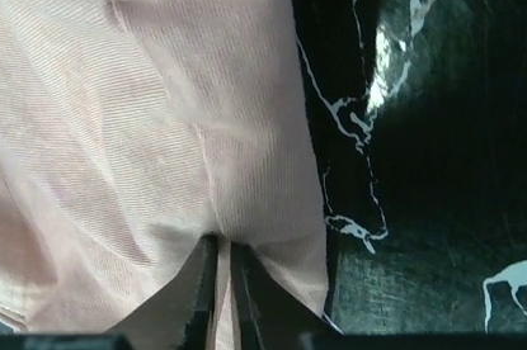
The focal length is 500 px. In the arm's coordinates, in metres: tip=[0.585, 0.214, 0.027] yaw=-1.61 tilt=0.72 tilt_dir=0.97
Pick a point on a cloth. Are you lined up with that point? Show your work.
Cloth: at (84, 32)
Going straight down, the gripper lands at: (246, 229)
Gap right in the picture ≈ -0.034 m
Gap up in the picture ≈ 0.062 m
Picture right, in the arm's axes = (cos(yaw), sin(yaw)) = (cos(-1.61), sin(-1.61)) = (-0.039, -0.999)
Picture up, in the arm's axes = (-sin(yaw), cos(yaw)) = (0.999, -0.039)
Move = gap right × picture right + gap up × picture up = -0.034 × (-0.039, -0.999) + 0.062 × (0.999, -0.039) = (0.063, 0.032) m
Goal = tip + move = (0.585, 0.214) + (0.063, 0.032) = (0.648, 0.246) m
Length of the move = √(0.063² + 0.032²) = 0.071 m
Lined up (within 0.02 m)? 0.071 ≥ 0.02, so no
